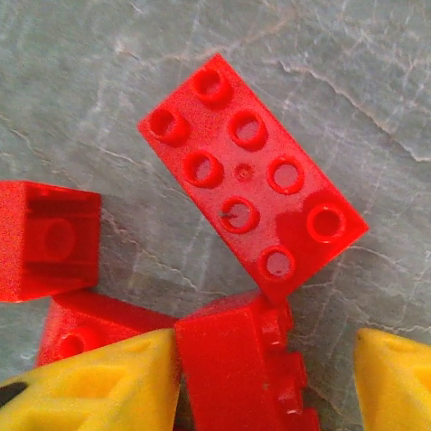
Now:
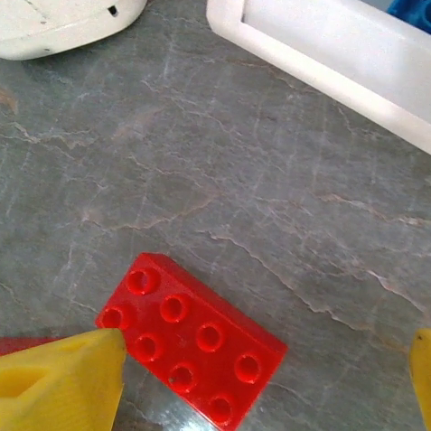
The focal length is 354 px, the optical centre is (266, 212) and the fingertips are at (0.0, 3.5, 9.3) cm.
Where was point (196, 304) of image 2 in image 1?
[275, 126]
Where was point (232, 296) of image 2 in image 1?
[310, 142]
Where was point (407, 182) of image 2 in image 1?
out of view
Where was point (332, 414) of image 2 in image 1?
out of view
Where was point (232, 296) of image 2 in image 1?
[309, 141]
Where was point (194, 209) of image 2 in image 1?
[262, 34]
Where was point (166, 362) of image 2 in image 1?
[222, 192]
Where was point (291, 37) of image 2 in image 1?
out of view
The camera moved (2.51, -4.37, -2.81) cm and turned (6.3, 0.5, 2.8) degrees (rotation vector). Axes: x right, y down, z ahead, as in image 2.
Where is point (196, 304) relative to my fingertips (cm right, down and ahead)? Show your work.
In image 1: (275, 126)
Lens distortion: small
Without the rotation = (275, 126) rotated by (-6.3, -0.5, -2.8) degrees = (269, 166)
Parallax in y = 166 - 304 = -138 px
Pixels from centre = 166 - 212 = -46 px
Depth = (focal length * move down - pixels from centre * move ahead) / parallax = (354 * (-4.37) - (-46) * (-2.81)) / (-138) = (-1546.98 - 129.26) / (-138) = -1676.24 / (-138) = 12.1 cm
Right of the camera = (x - centre x) * depth / focal length = (196 - 266) * 12.1 / 354 = -2.4 cm
Down from the camera = (y - centre y) * depth / focal length = (304 - 212) * 12.1 / 354 = 3.1 cm
Offset = (right, down, depth) - fingertips = (-2.4, 3.1, 12.1) - (0.0, 3.5, 9.3) = (-2.4, -0.4, 2.8) cm
If I closed now, would that point be between the fingertips? no
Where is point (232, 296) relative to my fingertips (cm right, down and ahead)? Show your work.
In image 1: (310, 142)
Lens distortion: small
Without the rotation = (310, 142) rotated by (-6.3, -0.5, -2.8) degrees = (304, 180)
Parallax in y = 180 - 296 = -116 px
Pixels from centre = 180 - 212 = -32 px
Depth = (focal length * move down - pixels from centre * move ahead) / parallax = (354 * (-4.37) - (-32) * (-2.81)) / (-116) = (-1546.98 - 89.92) / (-116) = -1636.9 / (-116) = 14.1 cm
Right of the camera = (x - centre x) * depth / focal length = (232 - 266) * 14.1 / 354 = -1.4 cm
Down from the camera = (y - centre y) * depth / focal length = (296 - 212) * 14.1 / 354 = 3.3 cm
Offset = (right, down, depth) - fingertips = (-1.4, 3.3, 14.1) - (0.0, 3.5, 9.3) = (-1.4, -0.2, 4.8) cm
If I closed now, would that point be between the fingertips? no
